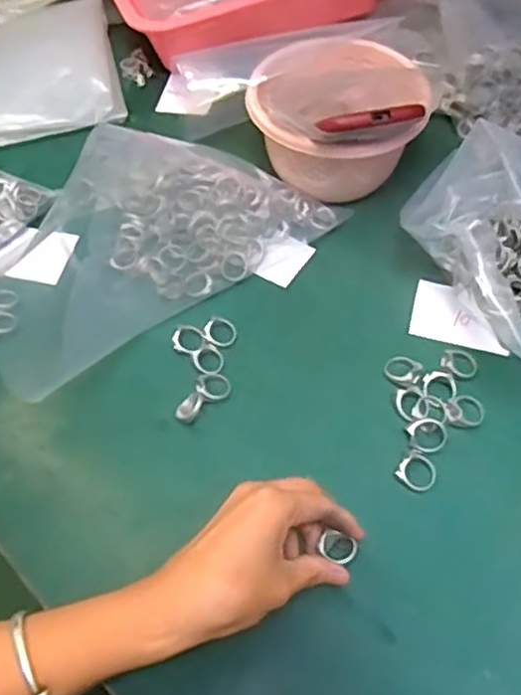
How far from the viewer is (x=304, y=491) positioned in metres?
0.393

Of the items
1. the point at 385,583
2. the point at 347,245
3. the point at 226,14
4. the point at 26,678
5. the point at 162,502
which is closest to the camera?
the point at 26,678

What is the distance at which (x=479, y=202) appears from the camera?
462mm

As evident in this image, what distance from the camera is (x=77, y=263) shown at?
568 mm

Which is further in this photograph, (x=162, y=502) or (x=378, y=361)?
(x=378, y=361)

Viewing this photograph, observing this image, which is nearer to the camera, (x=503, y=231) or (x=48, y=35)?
(x=503, y=231)

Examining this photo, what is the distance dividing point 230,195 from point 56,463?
26.5cm

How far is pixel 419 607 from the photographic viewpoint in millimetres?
418

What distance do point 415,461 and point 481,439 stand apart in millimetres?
53

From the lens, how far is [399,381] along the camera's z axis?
0.501 meters

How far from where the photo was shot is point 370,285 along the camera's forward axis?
0.562 metres

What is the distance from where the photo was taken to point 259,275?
565mm

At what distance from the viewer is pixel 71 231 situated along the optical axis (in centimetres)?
58.3

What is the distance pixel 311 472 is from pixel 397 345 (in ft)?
0.409

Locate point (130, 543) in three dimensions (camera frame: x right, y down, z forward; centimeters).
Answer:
(-8.6, 12.9, 45.8)

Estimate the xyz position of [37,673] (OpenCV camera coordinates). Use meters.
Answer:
(-0.109, 0.159, 0.340)

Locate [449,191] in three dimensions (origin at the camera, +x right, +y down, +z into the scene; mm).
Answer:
(128, -105, 461)

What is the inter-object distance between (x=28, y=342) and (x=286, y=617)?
0.925ft

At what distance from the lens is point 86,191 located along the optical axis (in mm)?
589

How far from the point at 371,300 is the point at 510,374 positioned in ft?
0.392

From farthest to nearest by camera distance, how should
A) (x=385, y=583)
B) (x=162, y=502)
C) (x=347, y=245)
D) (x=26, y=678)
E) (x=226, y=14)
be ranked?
(x=226, y=14) → (x=347, y=245) → (x=162, y=502) → (x=385, y=583) → (x=26, y=678)

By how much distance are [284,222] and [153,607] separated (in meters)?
0.346

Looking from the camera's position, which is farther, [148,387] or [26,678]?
[148,387]
